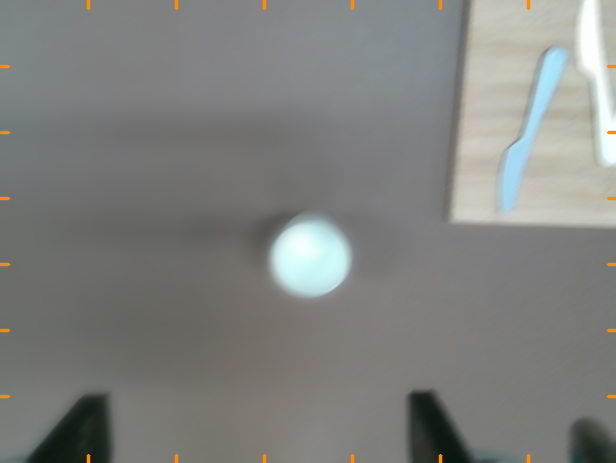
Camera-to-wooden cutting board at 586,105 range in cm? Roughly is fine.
Maybe 52 cm.
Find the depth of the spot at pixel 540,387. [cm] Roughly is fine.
It's roughly 62 cm from the lens.
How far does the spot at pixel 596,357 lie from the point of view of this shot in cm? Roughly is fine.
I'd say 61 cm.
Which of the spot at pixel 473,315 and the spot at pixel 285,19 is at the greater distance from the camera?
Looks like the spot at pixel 473,315.
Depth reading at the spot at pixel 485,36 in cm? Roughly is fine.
Roughly 50 cm.
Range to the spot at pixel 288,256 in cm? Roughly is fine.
Roughly 55 cm from the viewpoint.
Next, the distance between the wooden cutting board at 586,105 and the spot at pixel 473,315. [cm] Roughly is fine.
It's about 26 cm.
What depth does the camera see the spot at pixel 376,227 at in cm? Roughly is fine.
About 57 cm from the camera.
